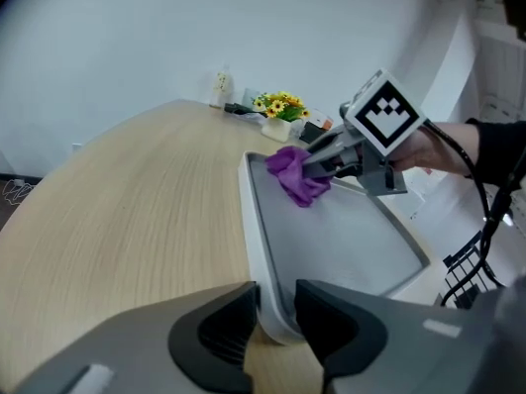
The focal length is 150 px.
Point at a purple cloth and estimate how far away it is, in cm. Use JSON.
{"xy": [286, 163], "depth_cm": 22.4}
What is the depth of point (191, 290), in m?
0.094
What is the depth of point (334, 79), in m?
0.658
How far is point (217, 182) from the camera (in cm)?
19.9
